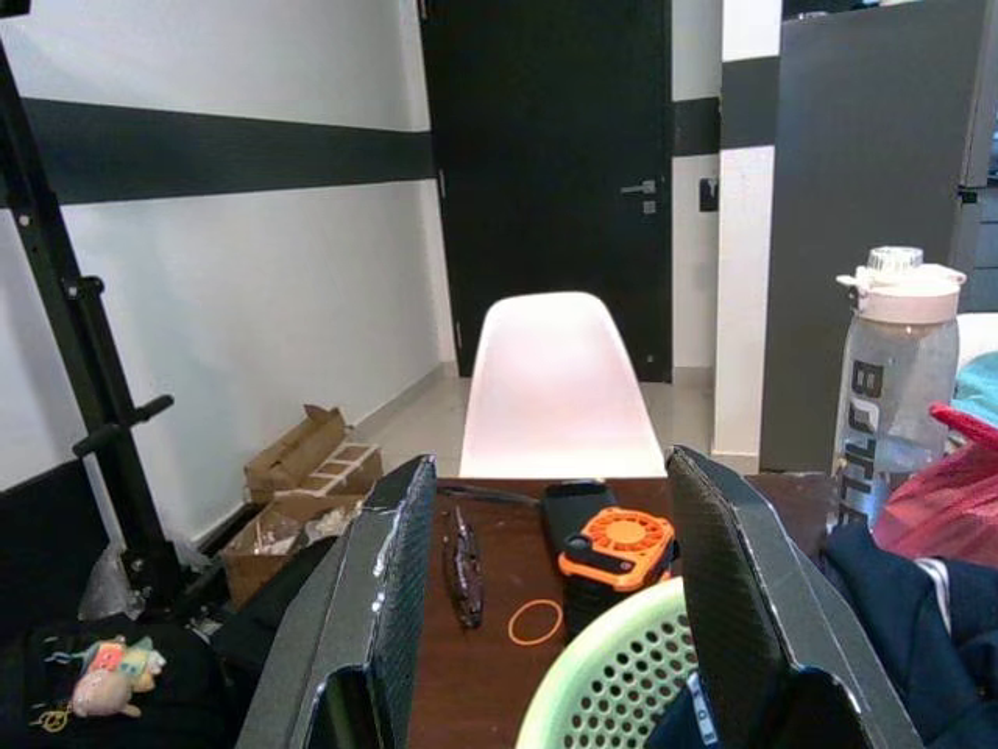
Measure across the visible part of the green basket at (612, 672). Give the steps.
Actual size: about 6.1 cm
Endpoints: (569, 644), (664, 707)
Apparent size = sqrt((664 - 569)^2 + (707 - 644)^2) = 114 px
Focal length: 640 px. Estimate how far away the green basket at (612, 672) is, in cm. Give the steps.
Distance from the camera = focal length * actual size / apparent size = 640 * 6.1 / 114 = 34.2 cm
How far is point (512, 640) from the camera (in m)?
0.46
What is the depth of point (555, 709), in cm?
29.9
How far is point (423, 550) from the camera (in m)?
0.10
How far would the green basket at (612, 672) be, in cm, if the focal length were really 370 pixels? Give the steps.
Distance from the camera = focal length * actual size / apparent size = 370 * 6.1 / 114 = 19.8 cm
